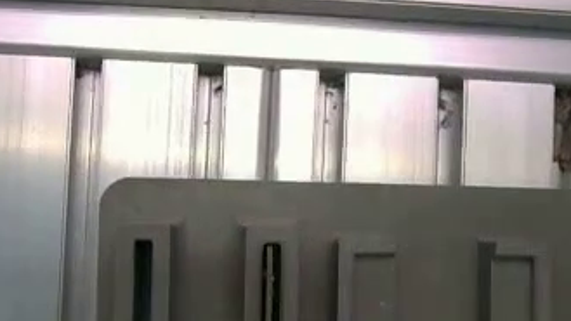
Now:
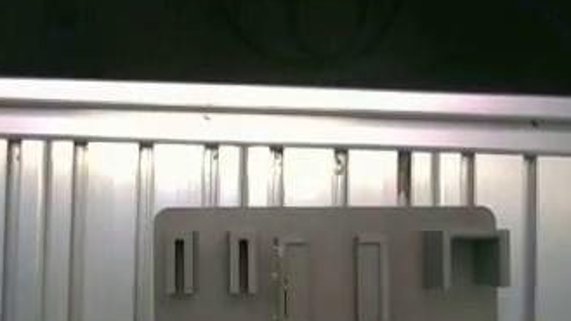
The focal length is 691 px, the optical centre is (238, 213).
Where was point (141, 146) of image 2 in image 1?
[80, 66]
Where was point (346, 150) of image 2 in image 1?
[460, 81]
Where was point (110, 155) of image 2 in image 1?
[21, 79]
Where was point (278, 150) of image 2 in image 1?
[335, 77]
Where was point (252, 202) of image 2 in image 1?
[284, 171]
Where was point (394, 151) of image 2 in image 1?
[549, 86]
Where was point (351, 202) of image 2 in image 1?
[468, 176]
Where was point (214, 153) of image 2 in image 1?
[216, 82]
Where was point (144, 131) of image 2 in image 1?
[88, 34]
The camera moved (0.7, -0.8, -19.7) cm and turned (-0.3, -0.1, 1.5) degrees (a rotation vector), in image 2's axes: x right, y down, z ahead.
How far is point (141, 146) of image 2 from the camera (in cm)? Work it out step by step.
In image 1: (80, 66)
Lens distortion: small
Without the rotation = (80, 66) rotated by (0.3, 0.1, -1.5) degrees = (77, 66)
Parallax in y = 66 − 146 = -80 px
Pixels from centre = 66 − 213 = -147 px
Depth = (focal length × move down − pixels from centre × move ahead) ÷ parallax = (691 × (-0.8) − (-147) × (-19.7)) ÷ (-80) = (-552.8 − 2895.9) ÷ (-80) = -3448.7 ÷ (-80) = 43.1 cm
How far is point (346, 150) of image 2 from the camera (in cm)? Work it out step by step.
In image 1: (460, 81)
Lens distortion: small
Without the rotation = (460, 81) rotated by (0.3, 0.1, -1.5) degrees = (458, 71)
Parallax in x = 458 − 346 = 112 px
Pixels from centre = 458 − 238 = 220 px
Depth = (focal length × move right − pixels from centre × move ahead) ÷ parallax = (691 × 0.7 − 220 × (-19.7)) ÷ 112 = (483.7 − (-4334)) ÷ 112 = 4817.7 ÷ 112 = 43.0 cm
